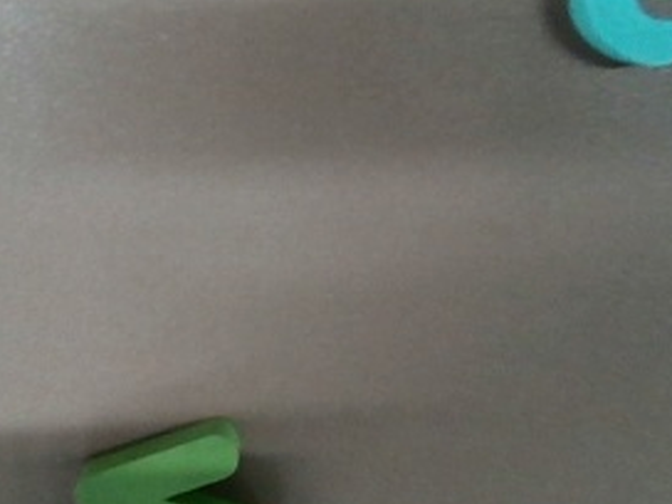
Query: What is the depth value of the surface at (559,40)?
Result: About 176mm.
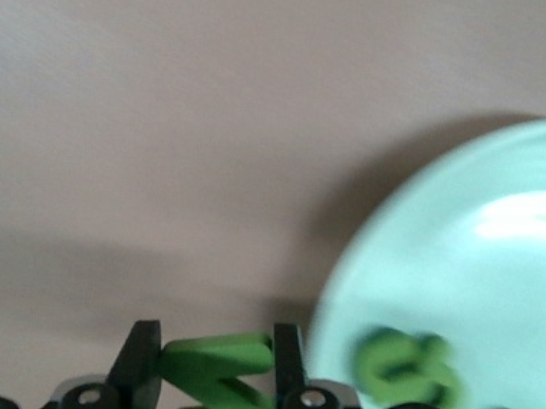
Query: What is the depth value of the surface at (486,32)?
Result: About 217mm.
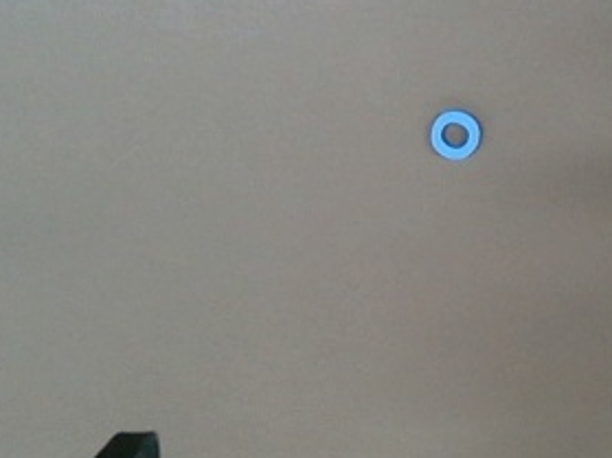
Query: What is the depth value of the surface at (202,16)?
Result: About 571mm.
